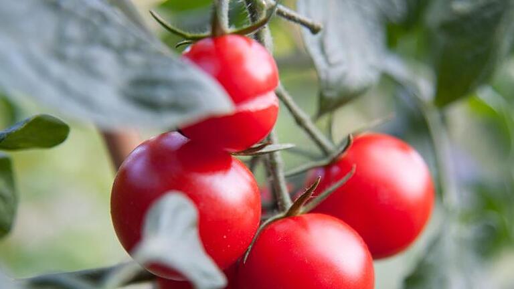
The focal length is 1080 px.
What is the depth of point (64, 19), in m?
0.20
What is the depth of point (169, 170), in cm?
23.0
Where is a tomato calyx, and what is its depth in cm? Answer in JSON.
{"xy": [288, 213], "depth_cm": 25.2}
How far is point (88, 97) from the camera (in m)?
0.19
